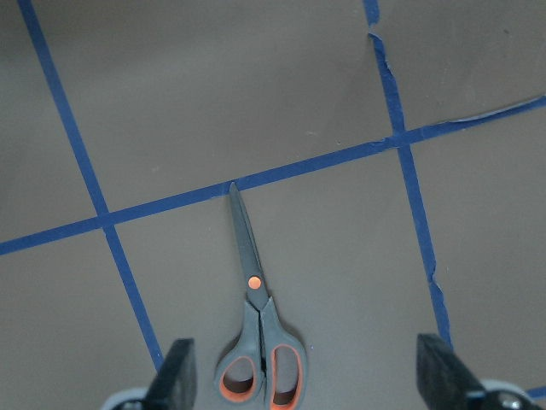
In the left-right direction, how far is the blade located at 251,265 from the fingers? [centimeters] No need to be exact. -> The lateral shift required before the jaws line up with the blade located at 251,265 is 3 cm to the left.
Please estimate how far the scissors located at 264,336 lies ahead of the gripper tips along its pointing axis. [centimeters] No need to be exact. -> To be level with the scissors located at 264,336, the gripper must still advance 15 cm.
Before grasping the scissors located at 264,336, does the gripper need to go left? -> Yep.
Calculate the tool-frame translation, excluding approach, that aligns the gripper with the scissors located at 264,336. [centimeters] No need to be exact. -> The alignment correction needed for the scissors located at 264,336 in the gripper's own frame is 2 cm to the left and 6 cm down.
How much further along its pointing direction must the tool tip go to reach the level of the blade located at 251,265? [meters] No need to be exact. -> The axial distance from the jaws to the blade located at 251,265 is 0.15 m.
